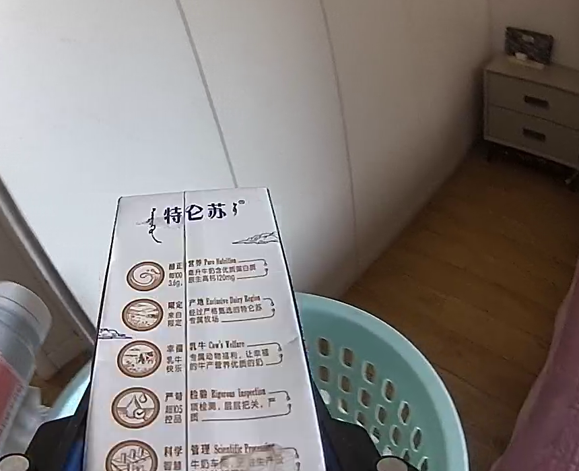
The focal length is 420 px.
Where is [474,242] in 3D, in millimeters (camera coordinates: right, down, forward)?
(627, 8, 1300)

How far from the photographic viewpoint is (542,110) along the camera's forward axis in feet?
4.524

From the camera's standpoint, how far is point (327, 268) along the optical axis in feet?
3.550

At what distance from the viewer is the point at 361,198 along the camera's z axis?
1.105 m

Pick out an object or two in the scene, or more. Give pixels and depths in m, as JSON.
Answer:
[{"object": "white milk carton", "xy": [200, 402], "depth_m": 0.084}, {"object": "grey nightstand", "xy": [537, 112], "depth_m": 1.401}, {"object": "basket", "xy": [396, 389], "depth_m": 0.239}]

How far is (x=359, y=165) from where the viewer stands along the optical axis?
3.437 ft

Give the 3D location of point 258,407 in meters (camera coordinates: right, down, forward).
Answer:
(-0.006, 0.037, 0.085)

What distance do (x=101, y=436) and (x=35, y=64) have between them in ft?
1.599

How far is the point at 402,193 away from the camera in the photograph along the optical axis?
1.298 meters

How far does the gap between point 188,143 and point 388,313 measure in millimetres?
753

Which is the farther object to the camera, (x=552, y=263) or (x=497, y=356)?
(x=552, y=263)

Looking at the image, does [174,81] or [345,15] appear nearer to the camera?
[174,81]

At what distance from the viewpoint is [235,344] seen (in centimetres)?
9.7

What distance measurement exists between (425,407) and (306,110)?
2.336 ft

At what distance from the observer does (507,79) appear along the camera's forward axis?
55.91 inches

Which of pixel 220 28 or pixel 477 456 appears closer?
pixel 220 28

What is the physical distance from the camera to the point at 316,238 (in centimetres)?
99.1

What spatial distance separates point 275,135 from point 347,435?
2.398ft
